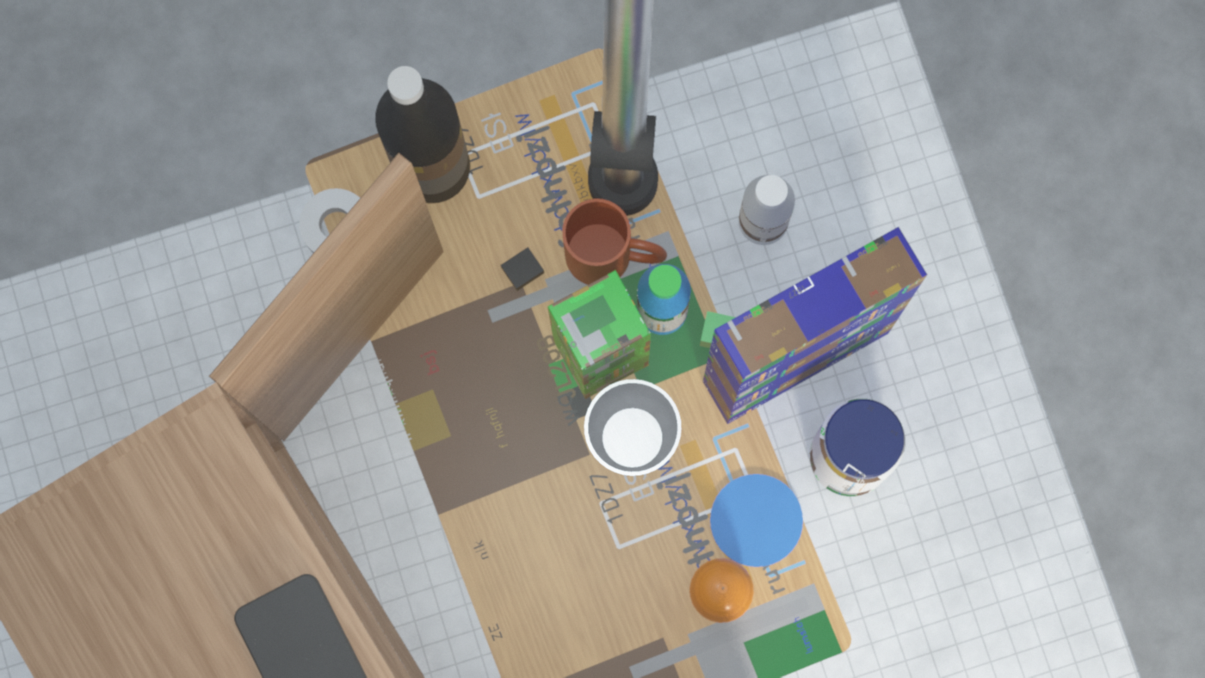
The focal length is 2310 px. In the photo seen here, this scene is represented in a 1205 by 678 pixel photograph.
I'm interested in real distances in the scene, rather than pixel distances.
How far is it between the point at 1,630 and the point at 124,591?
16.32 inches

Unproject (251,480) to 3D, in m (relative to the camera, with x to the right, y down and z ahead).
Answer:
(-0.288, 0.116, 1.898)

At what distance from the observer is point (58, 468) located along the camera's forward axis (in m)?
2.27

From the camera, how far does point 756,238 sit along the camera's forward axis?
2.28 m

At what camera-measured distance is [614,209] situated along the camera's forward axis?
2209 millimetres

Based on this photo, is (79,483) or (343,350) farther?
(343,350)

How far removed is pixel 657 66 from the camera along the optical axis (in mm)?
2980

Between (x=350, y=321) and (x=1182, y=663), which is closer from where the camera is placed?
(x=350, y=321)

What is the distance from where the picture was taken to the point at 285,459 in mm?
2256

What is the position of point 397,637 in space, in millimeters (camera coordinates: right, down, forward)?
(-197, 288, 2225)

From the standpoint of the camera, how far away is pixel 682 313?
2.22 m

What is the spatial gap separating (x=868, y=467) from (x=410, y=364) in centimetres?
47.1

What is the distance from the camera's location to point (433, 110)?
2090 millimetres

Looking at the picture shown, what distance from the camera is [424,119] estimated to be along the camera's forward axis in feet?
6.84

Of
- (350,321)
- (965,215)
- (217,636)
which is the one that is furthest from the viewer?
(965,215)

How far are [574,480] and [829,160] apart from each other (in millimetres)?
410

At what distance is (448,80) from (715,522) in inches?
37.14
